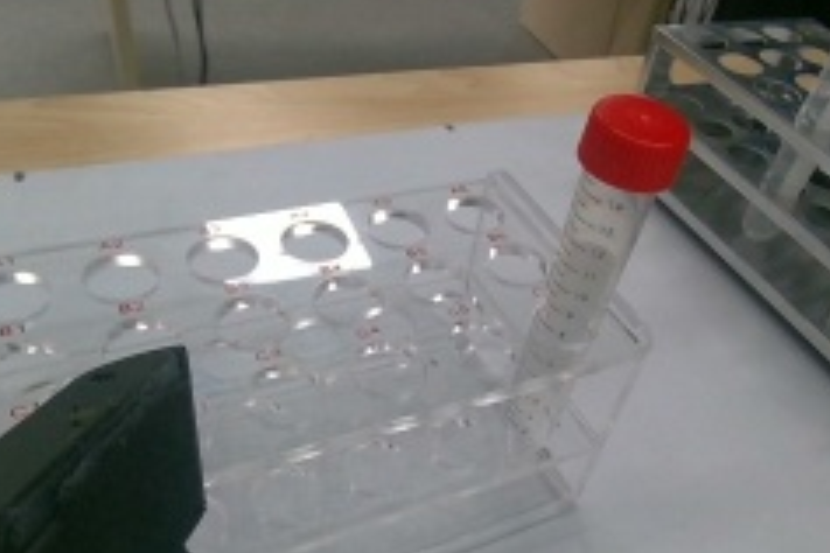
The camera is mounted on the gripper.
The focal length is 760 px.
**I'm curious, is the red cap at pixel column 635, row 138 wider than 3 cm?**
no

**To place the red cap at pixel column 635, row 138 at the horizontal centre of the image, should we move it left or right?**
left

